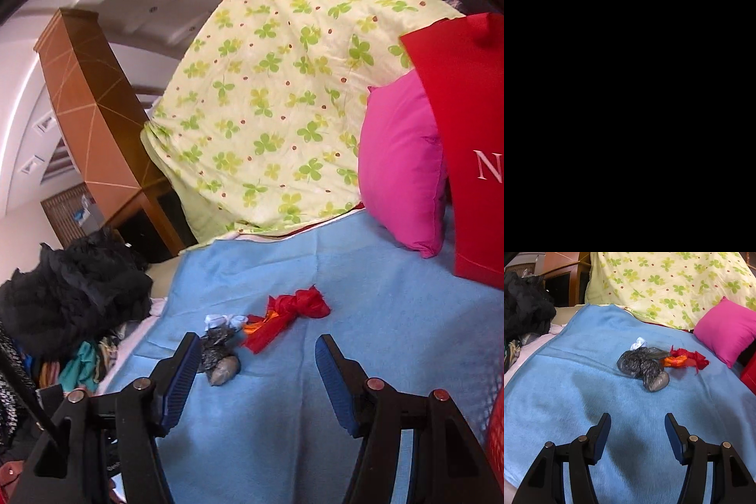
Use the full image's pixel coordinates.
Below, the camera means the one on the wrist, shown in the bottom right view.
Which one is deeper in the image, the crumpled grey plastic bag at pixel x=643, y=368 or the white scrap at pixel x=638, y=344?
Answer:
Probably the white scrap.
So how far away from us is the blue blanket at pixel x=563, y=395 in this picture?
Answer:
Around 20.0 centimeters.
Where along the depth axis is the surface at x=627, y=319, counting from the camera?
Answer:
Depth: 55.8 centimeters.
From where this photo was taken, how far away is the surface at x=621, y=473?
Answer:
The camera is 11.6 centimeters from the surface at x=621, y=473.
Give me the depth of the surface at x=693, y=382.
Answer:
Maybe 26.1 centimeters.
Does the surface at x=614, y=329 appear deeper in the image than the surface at x=602, y=475? (Y/N)
Answer:
Y
